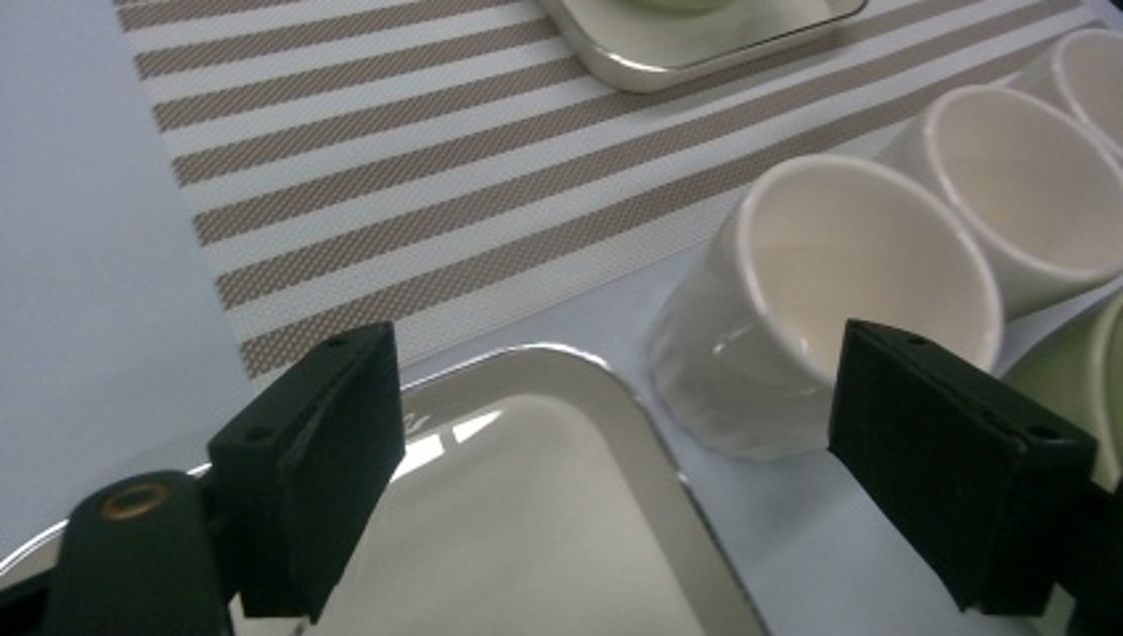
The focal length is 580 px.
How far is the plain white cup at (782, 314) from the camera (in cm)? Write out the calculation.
Actual size ~ 8.5 cm
Opposite edges: (653, 375), (965, 229)
Size in the image = sqrt((965 - 653)**2 + (375 - 229)**2) = 344 px
Depth = focal length * actual size / size in the image = 580 * 8.5 / 344 = 14.3 cm
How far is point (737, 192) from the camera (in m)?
0.217
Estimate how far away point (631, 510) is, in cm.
16.0
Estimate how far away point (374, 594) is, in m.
0.142
